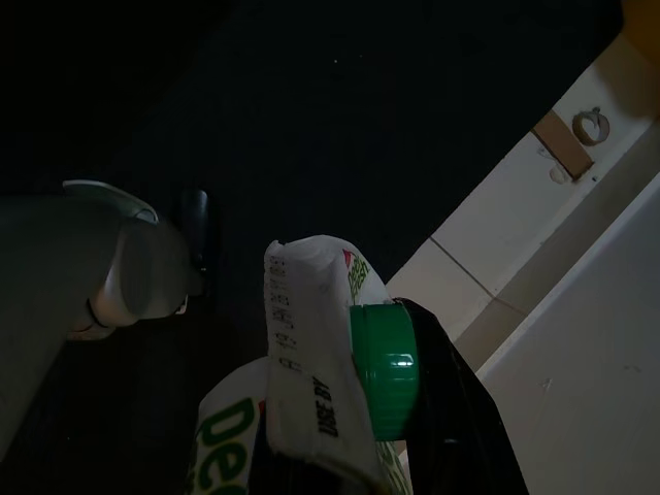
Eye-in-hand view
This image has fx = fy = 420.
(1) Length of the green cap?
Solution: 23 millimetres.
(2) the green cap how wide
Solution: 10 millimetres.
